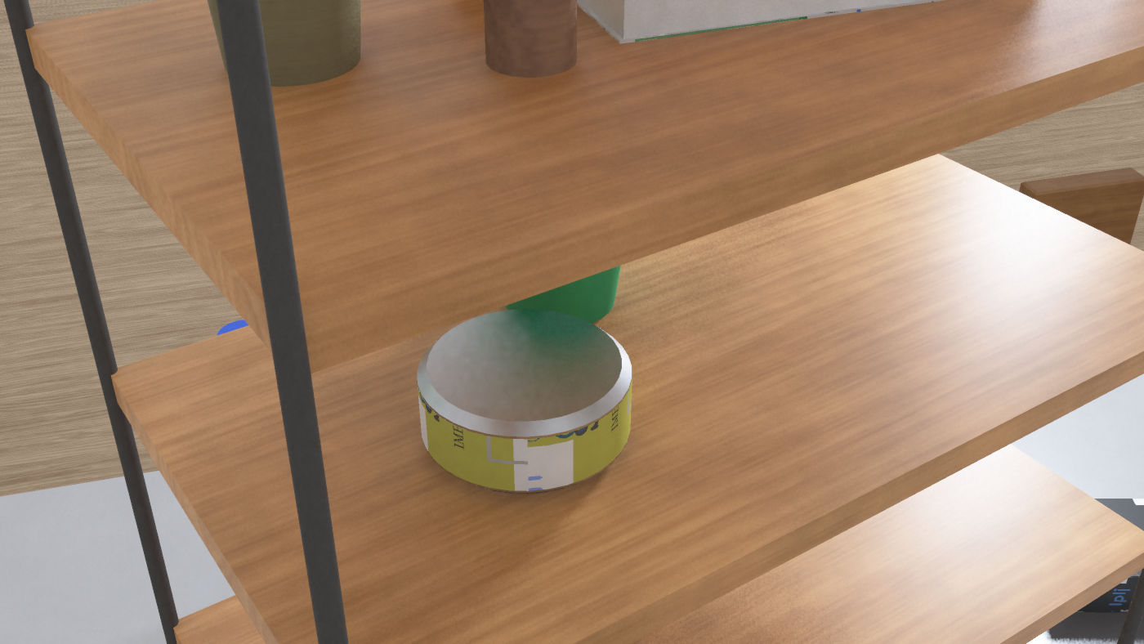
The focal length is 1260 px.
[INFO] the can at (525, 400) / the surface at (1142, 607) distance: 43 cm
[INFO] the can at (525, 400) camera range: 47 cm
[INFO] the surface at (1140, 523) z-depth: 90 cm
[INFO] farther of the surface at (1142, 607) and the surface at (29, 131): The surface at (29, 131)
